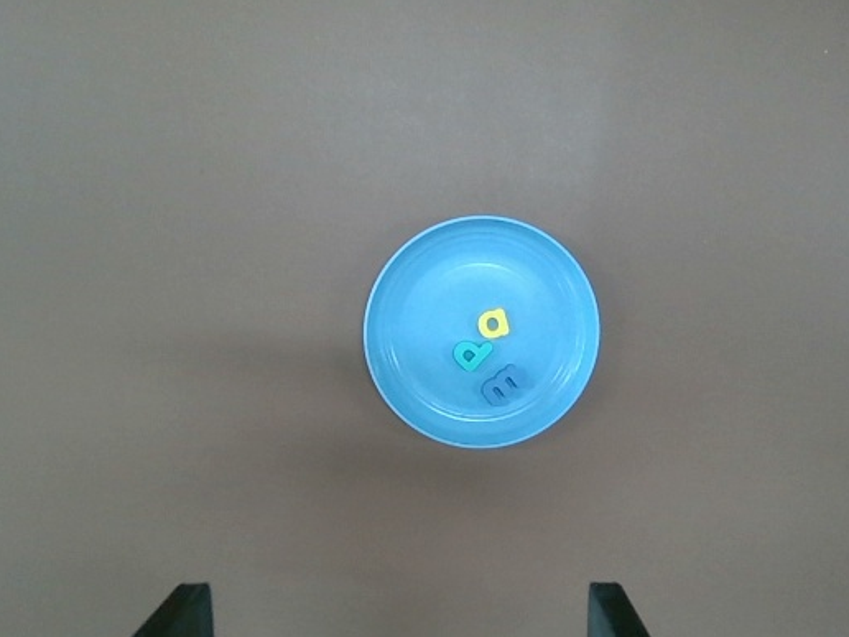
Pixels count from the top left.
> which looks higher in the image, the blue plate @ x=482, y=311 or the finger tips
The blue plate @ x=482, y=311
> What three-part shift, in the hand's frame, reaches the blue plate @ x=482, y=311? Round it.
Right by 4cm / up by 7cm / forward by 39cm
